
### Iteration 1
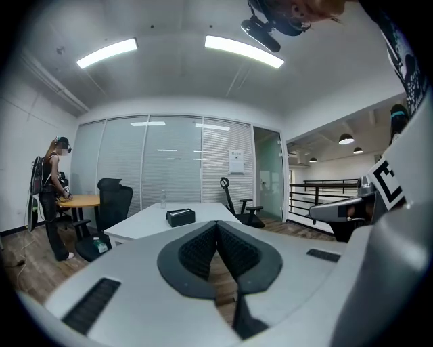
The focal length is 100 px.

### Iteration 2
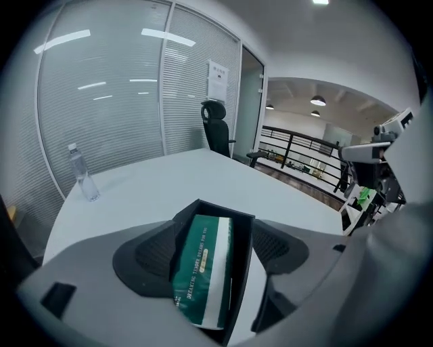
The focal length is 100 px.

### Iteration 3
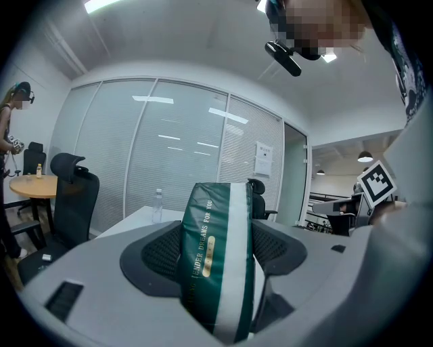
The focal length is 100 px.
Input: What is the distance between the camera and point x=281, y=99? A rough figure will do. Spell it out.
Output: Five feet
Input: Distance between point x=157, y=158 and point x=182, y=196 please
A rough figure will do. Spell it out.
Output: Two feet
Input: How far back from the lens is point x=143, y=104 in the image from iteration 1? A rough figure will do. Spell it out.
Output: Six feet
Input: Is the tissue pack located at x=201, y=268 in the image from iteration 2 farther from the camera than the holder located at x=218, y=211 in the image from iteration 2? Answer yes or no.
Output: No
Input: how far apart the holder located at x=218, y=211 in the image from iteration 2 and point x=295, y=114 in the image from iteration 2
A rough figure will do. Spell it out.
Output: Twelve feet
